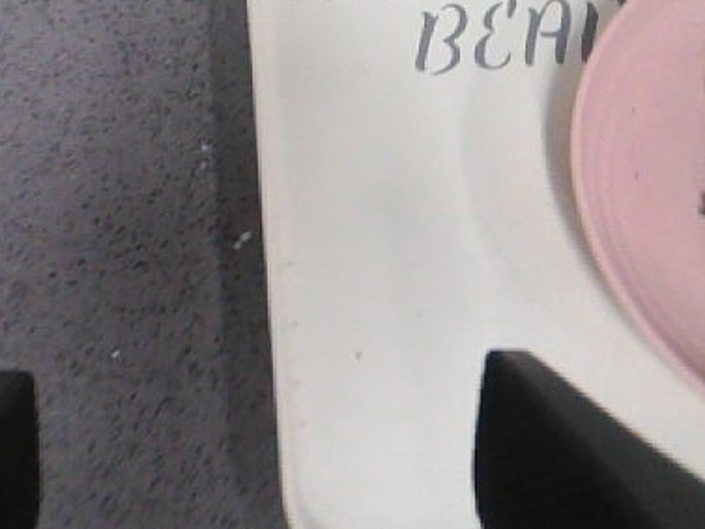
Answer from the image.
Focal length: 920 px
Lateral offset, tool tip to the tray at (429, 8)? (Unit: centimeters) Answer in a sentence. -> Laterally, the tray at (429, 8) lies away from the gripper tips by 7 centimetres right.
Looking down the gripper's axis, how far ahead of the tips is the pink plate at (653, 135)? (Unit: centimeters) Answer in a sentence. -> The pink plate at (653, 135) lies ahead of the gripper tips, along the gripper axis, by 21 centimetres.
Right or left: which way to slide the gripper toward the pink plate at (653, 135)? Answer in a sentence. -> To line up with the pink plate at (653, 135), the gripper must shift right.
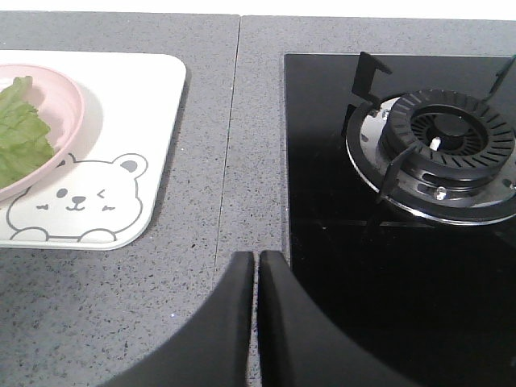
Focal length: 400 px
Lateral offset, tool tip to the pink plate at (54, 94)? (Unit: centimeters) Answer in a sentence. -> Laterally, the pink plate at (54, 94) lies away from the gripper tips by 22 centimetres left.
Looking down the gripper's axis, how far ahead of the tips is the lettuce at (26, 149)? (Unit: centimeters) Answer in a sentence. -> The lettuce at (26, 149) lies ahead of the gripper tips, along the gripper axis, by 26 centimetres.
Right or left: which way to slide the gripper toward the lettuce at (26, 149)? Answer in a sentence. -> To line up with the lettuce at (26, 149), the gripper must shift left.
